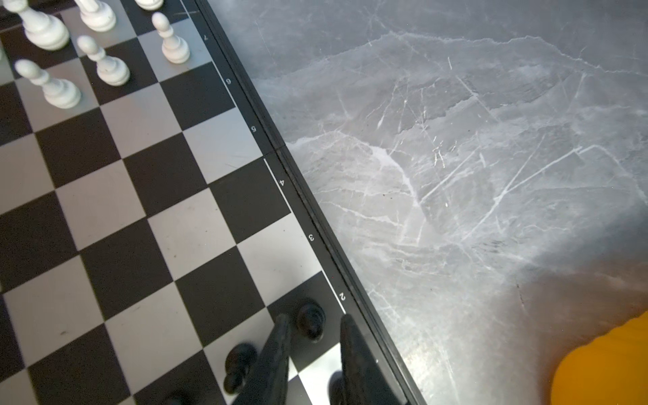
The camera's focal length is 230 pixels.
Quick one: the black chessman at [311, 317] narrower than 30 millimeters? Reply YES or NO.
YES
Which way, left or right, should the board at [167, 238] be dragged across the image to reach the black chessman?
right
Which way, up or down in the image, would the board at [167, 238] have to slide to end up at the black chessman?
down
